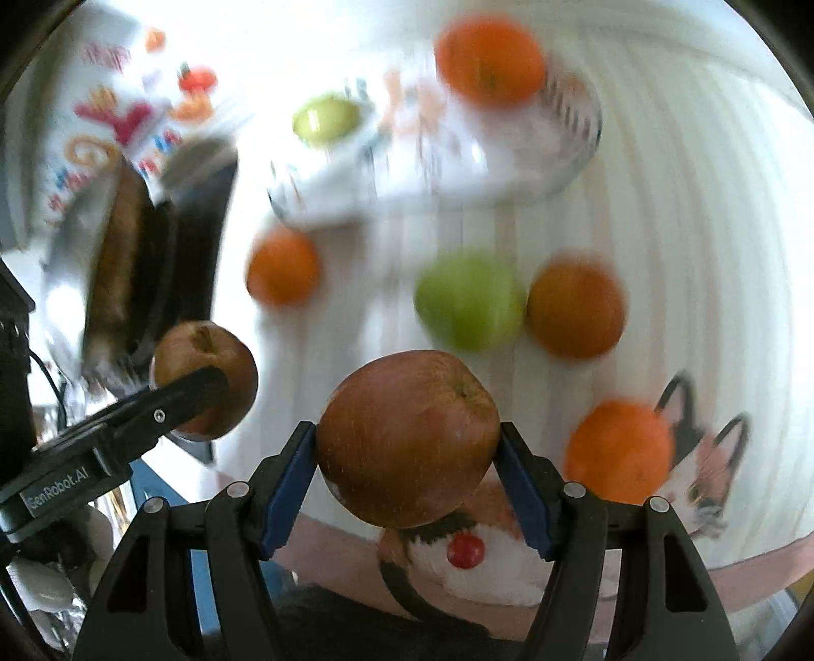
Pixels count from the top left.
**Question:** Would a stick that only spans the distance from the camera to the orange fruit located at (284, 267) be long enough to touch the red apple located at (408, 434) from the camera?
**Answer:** Yes

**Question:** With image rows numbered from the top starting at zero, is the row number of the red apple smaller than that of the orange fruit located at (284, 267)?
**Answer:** No

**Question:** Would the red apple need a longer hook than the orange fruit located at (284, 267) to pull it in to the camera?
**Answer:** No

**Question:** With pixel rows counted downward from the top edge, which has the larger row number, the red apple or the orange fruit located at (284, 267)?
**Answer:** The red apple

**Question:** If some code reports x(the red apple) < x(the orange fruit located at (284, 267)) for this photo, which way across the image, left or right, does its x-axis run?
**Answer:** Left

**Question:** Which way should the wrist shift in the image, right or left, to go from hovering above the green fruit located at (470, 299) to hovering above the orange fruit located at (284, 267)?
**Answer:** Left

